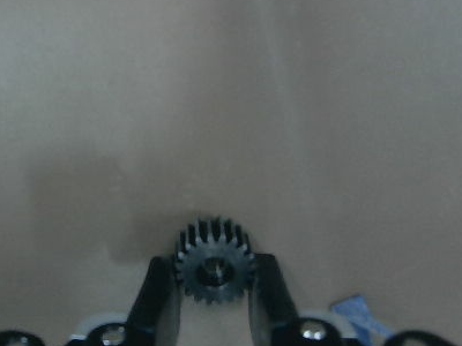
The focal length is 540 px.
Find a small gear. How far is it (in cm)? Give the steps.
Location: (214, 260)
Opposite edges: (174, 265), (253, 255)
Apparent size = sqrt((253 - 174)^2 + (265 - 255)^2) = 80 px
Physical size ≈ 2.2 cm
Distance = focal length * physical size / apparent size = 540 * 2.2 / 80 = 14.8 cm
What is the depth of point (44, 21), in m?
0.14
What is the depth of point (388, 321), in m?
0.17
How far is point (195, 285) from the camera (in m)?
0.14
